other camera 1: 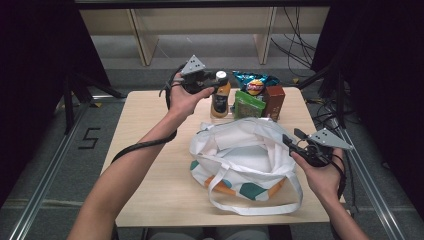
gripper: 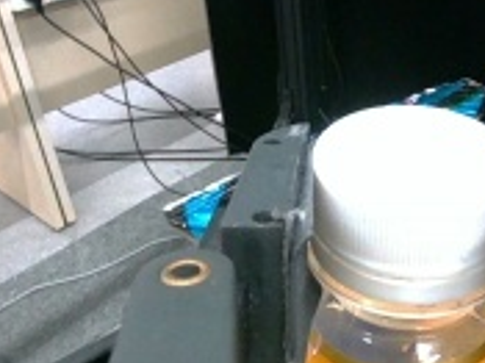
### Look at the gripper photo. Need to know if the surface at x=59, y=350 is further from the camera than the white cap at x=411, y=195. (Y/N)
Y

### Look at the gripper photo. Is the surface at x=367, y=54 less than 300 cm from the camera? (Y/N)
Y

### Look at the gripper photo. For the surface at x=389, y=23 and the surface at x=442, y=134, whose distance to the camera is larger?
It's the surface at x=389, y=23.

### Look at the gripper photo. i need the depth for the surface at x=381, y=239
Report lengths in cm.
8.3 cm, roughly.

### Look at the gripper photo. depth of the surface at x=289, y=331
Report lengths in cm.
Depth: 8.2 cm.

